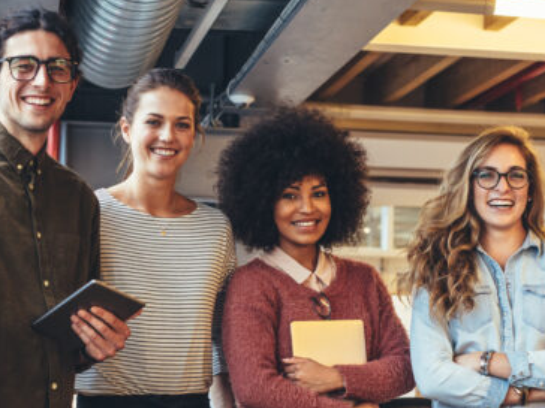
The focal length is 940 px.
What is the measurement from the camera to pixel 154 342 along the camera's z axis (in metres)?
2.35

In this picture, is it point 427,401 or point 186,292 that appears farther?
point 427,401

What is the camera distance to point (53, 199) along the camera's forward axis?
2066mm

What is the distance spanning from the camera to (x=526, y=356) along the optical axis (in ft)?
7.02

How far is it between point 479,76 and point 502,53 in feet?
3.93

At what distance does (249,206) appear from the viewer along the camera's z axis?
8.86 feet

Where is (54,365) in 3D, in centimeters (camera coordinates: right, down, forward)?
(-44, 33, 195)

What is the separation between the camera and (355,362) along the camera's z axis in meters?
2.34

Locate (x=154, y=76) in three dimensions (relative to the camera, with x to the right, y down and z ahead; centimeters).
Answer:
(-31, -33, 250)

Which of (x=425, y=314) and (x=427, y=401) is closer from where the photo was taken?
(x=425, y=314)

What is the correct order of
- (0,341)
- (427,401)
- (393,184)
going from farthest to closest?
(393,184) > (427,401) > (0,341)

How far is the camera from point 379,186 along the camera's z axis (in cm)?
919

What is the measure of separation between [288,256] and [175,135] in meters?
0.43

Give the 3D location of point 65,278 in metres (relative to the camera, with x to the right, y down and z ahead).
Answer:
(-0.44, 0.16, 2.03)

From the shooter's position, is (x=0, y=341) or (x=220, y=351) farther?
(x=220, y=351)

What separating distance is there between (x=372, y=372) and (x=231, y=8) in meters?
2.79

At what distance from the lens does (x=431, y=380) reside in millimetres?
2174

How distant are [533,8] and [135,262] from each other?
2.47 metres

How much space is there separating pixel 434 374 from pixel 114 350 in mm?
736

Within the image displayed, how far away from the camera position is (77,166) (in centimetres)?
772

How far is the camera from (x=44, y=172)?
6.76 ft

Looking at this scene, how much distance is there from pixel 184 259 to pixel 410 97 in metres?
5.17

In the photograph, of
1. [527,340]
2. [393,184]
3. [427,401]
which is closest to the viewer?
[527,340]
